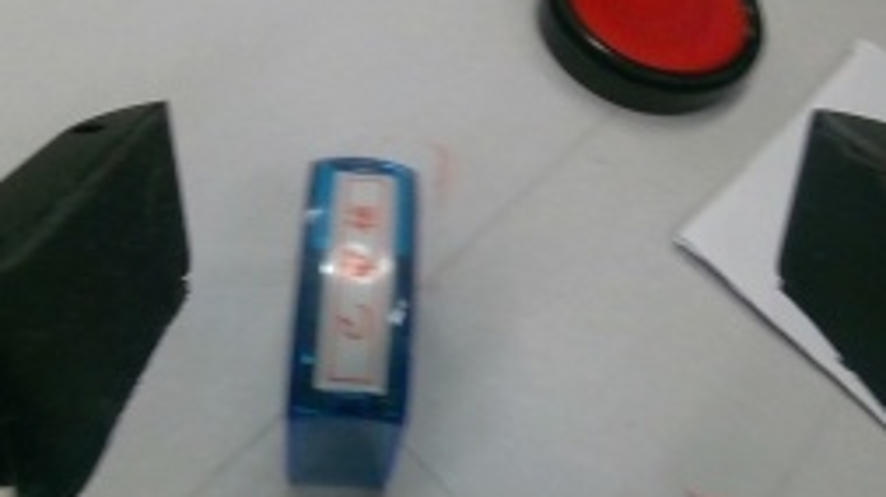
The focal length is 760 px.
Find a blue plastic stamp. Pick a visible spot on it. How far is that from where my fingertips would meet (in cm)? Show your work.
Where the fingertips would meet: at (467, 187), depth ≈ 10.8 cm
Blue plastic stamp: at (355, 309), depth ≈ 12.3 cm
Forward = object depth − fingertip depth = 12.3 − 10.8 = 1.5 cm
Right of the fingertips ≈ -1.7 cm
Down from the fingertips ≈ 1.9 cm
Total distance = √(forward² + right² + down²) = √(1.5² + (-1.7)² + 1.9²) = 3.0 cm
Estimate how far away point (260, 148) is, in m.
0.196
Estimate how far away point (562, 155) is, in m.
0.209
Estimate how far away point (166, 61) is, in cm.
20.5
